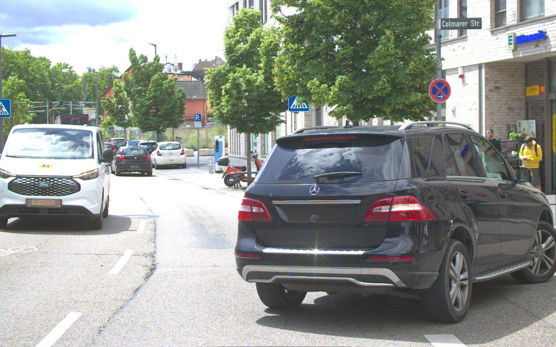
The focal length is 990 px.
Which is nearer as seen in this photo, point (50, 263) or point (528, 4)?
point (50, 263)

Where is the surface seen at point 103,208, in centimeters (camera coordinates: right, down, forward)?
(-310, 68, 1778)

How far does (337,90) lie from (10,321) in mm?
11924

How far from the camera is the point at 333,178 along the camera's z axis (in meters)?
8.08

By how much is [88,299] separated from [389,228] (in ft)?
12.1

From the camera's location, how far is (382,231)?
26.0ft

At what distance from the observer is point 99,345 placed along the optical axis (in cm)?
800

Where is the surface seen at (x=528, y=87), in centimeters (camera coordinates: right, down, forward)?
(719, -234, 2828)

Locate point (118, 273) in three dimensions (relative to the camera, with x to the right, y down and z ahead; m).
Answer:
(-1.95, 1.27, 12.24)

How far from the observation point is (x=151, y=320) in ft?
29.7

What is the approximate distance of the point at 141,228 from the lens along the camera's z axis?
19.0m

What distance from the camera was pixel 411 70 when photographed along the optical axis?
17.8 m

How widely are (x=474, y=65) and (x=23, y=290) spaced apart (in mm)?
20912

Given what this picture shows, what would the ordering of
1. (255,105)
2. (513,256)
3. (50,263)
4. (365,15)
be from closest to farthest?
1. (513,256)
2. (50,263)
3. (365,15)
4. (255,105)

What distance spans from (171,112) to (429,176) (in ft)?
168

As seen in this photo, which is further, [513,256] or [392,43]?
[392,43]

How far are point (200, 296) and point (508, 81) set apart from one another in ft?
63.9

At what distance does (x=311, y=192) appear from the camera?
311 inches

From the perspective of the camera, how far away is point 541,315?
30.2 ft

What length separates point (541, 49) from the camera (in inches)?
989

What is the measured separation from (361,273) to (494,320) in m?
1.61

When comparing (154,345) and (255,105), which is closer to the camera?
(154,345)

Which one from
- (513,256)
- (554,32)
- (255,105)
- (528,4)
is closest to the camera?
(513,256)
